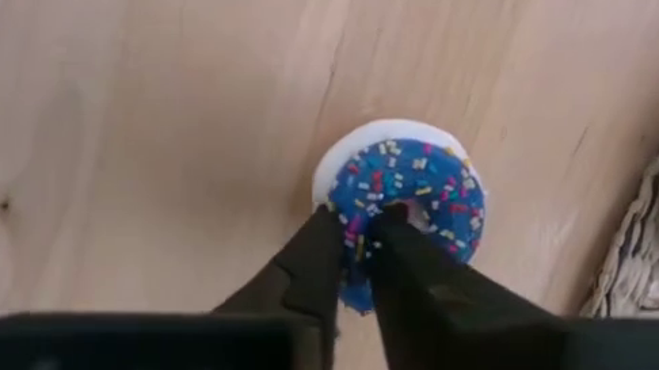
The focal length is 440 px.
Measured in 3D, the distance from the spot at pixel (564, 210) to the spot at pixel (209, 103) is 114 mm.
From the look of it, the spot at pixel (564, 210) is 142 mm from the camera.
Seen from the camera, the spot at pixel (99, 15) lies at a depth of 90 mm.
The spot at pixel (57, 12) lies at roughly 88 mm from the camera.
The spot at pixel (589, 115) sits 134 mm from the camera.
In this image, the depth of the spot at pixel (392, 229) is roughly 95 mm.
